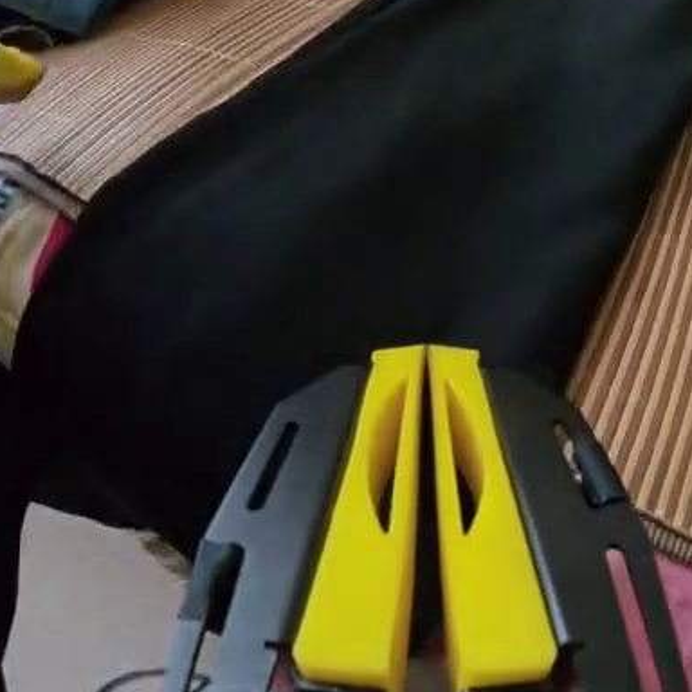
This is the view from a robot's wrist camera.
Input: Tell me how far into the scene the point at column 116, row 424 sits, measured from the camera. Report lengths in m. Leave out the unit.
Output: 0.200
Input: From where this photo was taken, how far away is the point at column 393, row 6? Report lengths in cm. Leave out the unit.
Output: 26.0
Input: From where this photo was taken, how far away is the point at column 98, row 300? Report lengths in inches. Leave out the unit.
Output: 8.0
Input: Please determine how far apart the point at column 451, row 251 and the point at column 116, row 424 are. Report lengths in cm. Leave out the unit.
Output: 15.4
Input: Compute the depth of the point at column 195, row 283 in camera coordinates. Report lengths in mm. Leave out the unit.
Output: 197
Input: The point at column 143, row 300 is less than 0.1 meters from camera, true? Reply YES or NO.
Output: NO
